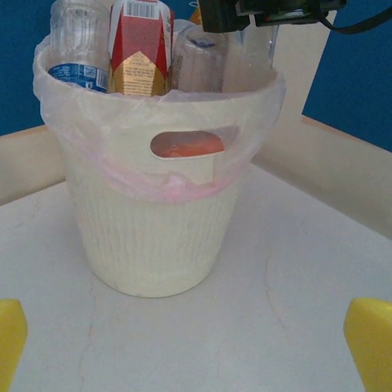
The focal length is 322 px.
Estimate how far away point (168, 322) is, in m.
0.43
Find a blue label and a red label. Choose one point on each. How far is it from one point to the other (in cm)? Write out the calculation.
Blue label: at (82, 75), depth ≈ 32.2 cm
Red label: at (139, 45), depth ≈ 31.2 cm
Offset in the image plane ≈ 6.3 cm
Depth offset = 32.2 − 31.2 = 1.0 cm
Total distance = √(offset in the image plane² + depth offset²) = √(6.3² + 1.0²) = 6.4 cm
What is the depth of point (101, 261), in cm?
43.3
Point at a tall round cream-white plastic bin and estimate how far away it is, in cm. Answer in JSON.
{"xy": [155, 229], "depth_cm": 36.3}
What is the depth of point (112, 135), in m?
0.28
